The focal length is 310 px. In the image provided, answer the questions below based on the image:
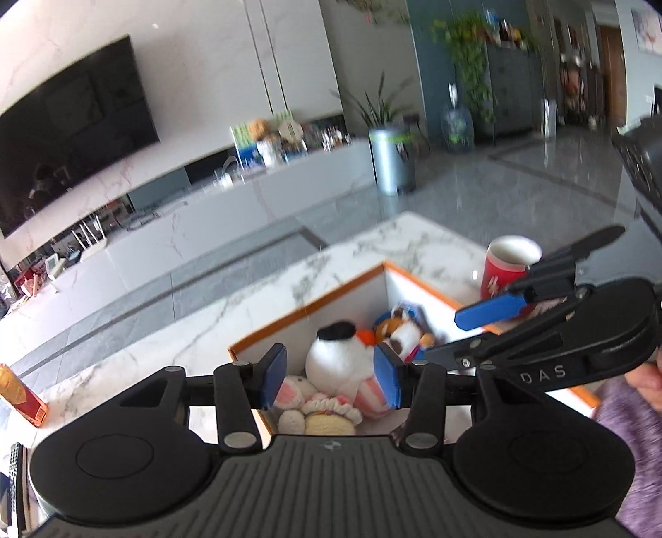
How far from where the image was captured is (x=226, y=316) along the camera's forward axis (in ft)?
1.655

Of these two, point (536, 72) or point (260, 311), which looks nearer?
point (260, 311)

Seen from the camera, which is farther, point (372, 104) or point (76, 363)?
point (372, 104)

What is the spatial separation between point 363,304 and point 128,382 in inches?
16.02

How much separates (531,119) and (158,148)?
10.375 ft

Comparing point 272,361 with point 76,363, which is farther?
point 76,363

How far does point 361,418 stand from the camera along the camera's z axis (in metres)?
0.262

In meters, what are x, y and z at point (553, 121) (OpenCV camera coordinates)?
(2.341, -1.659, 2.349)

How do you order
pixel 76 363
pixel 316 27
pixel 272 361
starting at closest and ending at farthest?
pixel 272 361, pixel 76 363, pixel 316 27

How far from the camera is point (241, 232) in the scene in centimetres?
165.9

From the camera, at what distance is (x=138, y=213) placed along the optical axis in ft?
5.037

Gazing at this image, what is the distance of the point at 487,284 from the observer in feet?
1.252

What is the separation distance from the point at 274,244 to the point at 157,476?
5.010 feet

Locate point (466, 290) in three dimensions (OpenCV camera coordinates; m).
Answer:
(0.204, 0.019, 0.441)

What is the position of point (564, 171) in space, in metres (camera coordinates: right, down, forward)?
(1.675, -0.766, 1.678)

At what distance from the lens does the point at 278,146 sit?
1630mm

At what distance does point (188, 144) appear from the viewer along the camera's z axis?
1.478m

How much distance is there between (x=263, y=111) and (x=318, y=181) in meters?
0.543

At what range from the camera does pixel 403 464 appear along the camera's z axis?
0.176 ft

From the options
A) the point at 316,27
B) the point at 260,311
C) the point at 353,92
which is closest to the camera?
the point at 260,311

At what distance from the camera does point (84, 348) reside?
46.55 inches

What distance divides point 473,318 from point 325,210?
157.5cm

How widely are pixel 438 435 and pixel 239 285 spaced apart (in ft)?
4.321
